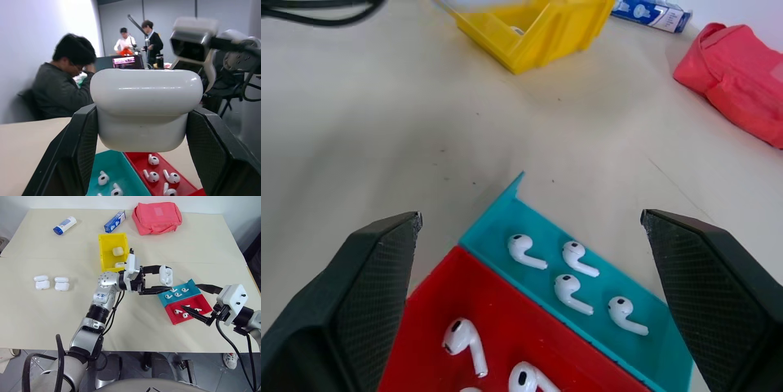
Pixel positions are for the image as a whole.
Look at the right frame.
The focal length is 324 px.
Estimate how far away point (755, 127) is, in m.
0.427
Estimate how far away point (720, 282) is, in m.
0.066
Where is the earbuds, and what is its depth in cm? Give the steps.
Position in the image: (576, 283)
Opposite edges: (561, 274), (580, 312)
Size in pixels = √((580 − 561)² + (312 − 274)²) = 42 px
Actual size ≈ 2.7 cm
Depth = focal length × actual size ÷ size in pixels = 324 × 2.7 ÷ 42 = 20.8 cm
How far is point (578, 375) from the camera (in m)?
0.190
